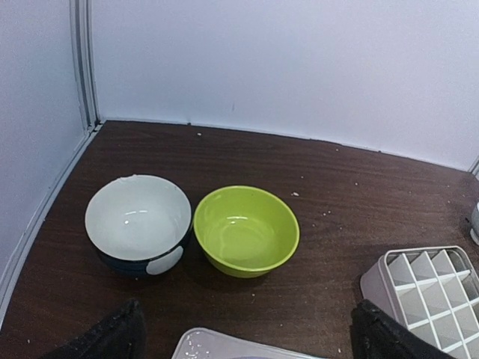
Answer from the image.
the green bowl at column 247, row 229 forward distance from tips along the gripper's axis	19 centimetres.
the white gridded box at column 426, row 287 forward distance from tips along the gripper's axis	11 centimetres.
the white bowl at column 138, row 216 forward distance from tips along the gripper's axis	17 centimetres.
